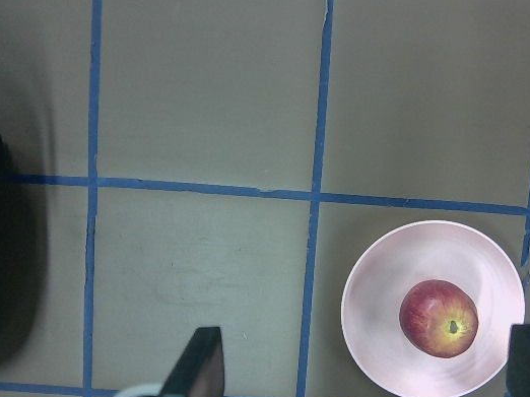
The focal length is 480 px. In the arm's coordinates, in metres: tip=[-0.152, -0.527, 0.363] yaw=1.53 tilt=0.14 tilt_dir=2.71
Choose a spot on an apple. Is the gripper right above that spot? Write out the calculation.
Apple: at (438, 314)
Spot straight below the gripper: (331, 233)
Gap right in the image ≈ 0.099 m
Gap up in the image ≈ -0.072 m
Image right, in the arm's axes = (cos(yaw), sin(yaw)) = (cos(1.53), sin(1.53)) = (0.041, 0.999)
Image up, in the arm's axes = (-sin(yaw), cos(yaw)) = (-0.999, 0.041)
Move = gap right · image right + gap up · image up = 0.099 · (0.041, 0.999) + (-0.072) · (-0.999, 0.041) = (0.076, 0.096) m
Target = tip + move = (-0.152, -0.527) + (0.076, 0.096) = (-0.076, -0.431) m
Distance to move = √(0.076² + 0.096²) = 0.122 m
Lined up (within 0.02 m)? 0.122 ≥ 0.02, so no
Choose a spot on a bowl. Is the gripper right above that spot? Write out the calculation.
Bowl: at (428, 250)
Spot straight below the gripper: (331, 233)
Gap right in the image ≈ 0.107 m
Gap up in the image ≈ -0.020 m
Image right, in the arm's axes = (cos(yaw), sin(yaw)) = (cos(1.53), sin(1.53)) = (0.041, 0.999)
Image up, in the arm's axes = (-sin(yaw), cos(yaw)) = (-0.999, 0.041)
Move = gap right · image right + gap up · image up = 0.107 · (0.041, 0.999) + (-0.020) · (-0.999, 0.041) = (0.024, 0.106) m
Target = tip + move = (-0.152, -0.527) + (0.024, 0.106) = (-0.128, -0.421) m
Distance to move = √(0.024² + 0.106²) = 0.109 m
Lined up (within 0.02 m)? 0.109 ≥ 0.02, so no
